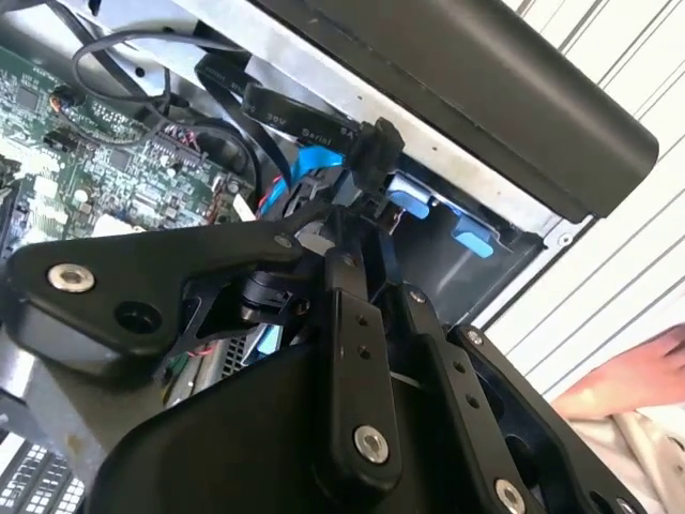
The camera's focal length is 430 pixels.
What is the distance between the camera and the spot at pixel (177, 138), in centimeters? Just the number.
27.0

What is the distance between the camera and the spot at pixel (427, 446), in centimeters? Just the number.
7.9

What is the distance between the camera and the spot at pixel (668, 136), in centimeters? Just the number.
30.6

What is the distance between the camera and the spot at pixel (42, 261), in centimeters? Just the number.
6.9

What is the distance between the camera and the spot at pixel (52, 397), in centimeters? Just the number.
6.4

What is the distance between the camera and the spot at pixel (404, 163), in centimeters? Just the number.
15.1

